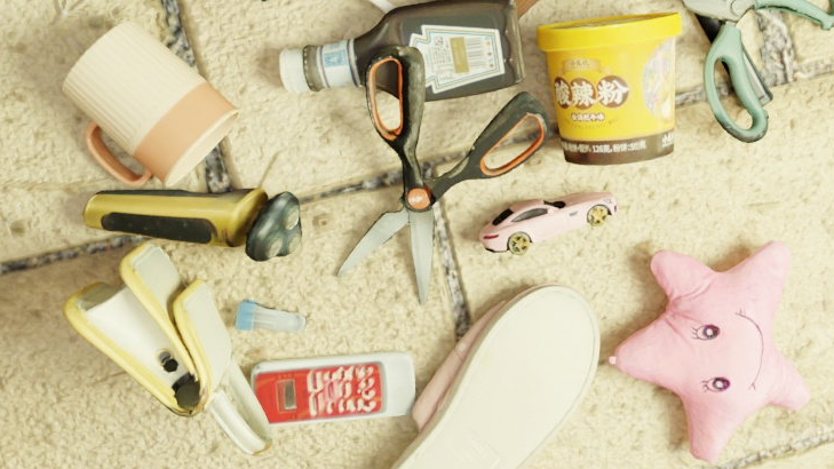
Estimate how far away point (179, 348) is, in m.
0.766
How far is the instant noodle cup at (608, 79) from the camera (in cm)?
86.9
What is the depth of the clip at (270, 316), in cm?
87.7
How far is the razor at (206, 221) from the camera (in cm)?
84.1
